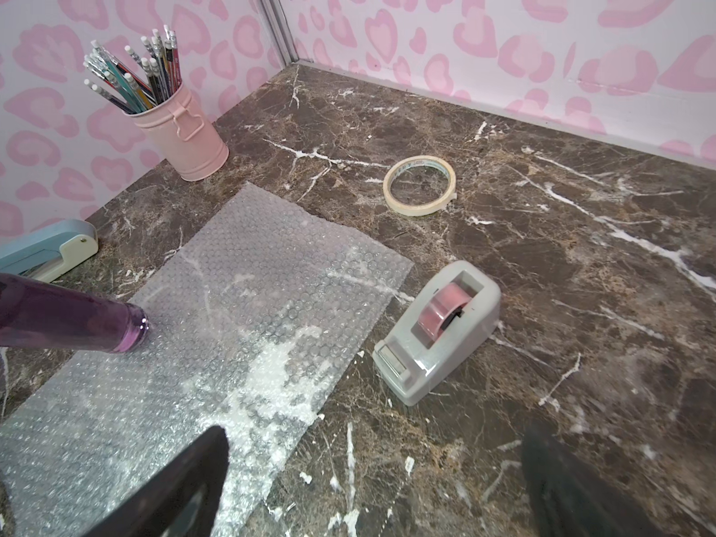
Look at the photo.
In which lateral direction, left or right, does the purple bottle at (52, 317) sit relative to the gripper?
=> Left.
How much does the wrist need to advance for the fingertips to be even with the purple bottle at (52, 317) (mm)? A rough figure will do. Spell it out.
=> One hundred fifty-three millimetres.
